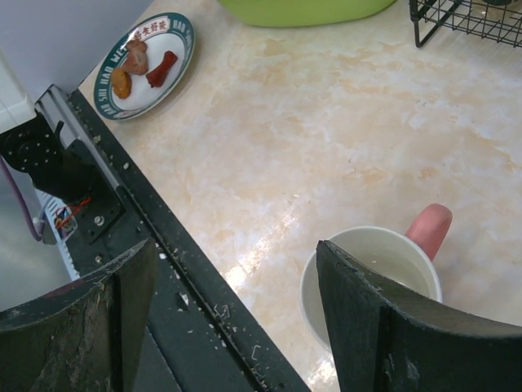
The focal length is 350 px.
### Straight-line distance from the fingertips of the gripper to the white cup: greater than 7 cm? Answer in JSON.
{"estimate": true}

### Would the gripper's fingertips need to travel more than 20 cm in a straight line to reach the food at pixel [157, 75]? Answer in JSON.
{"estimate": true}

